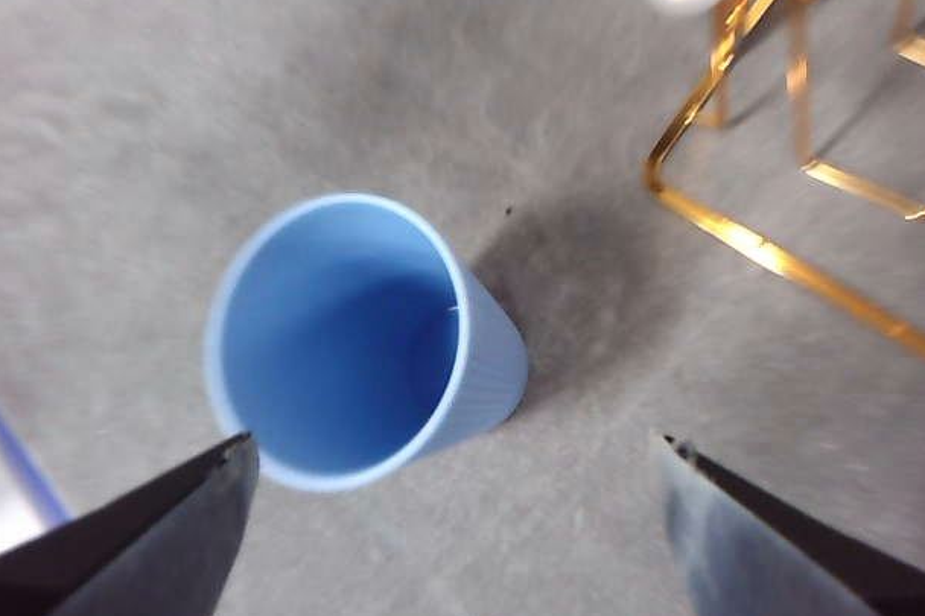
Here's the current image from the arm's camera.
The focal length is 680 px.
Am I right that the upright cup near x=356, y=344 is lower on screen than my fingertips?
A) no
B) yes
A
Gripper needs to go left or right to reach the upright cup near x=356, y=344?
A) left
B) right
A
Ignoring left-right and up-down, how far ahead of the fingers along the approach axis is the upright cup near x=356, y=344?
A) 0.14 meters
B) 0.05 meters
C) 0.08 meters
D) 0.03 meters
A
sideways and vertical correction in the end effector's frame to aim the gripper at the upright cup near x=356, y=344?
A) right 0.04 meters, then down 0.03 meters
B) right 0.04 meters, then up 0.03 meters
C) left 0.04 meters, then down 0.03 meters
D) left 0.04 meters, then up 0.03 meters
C
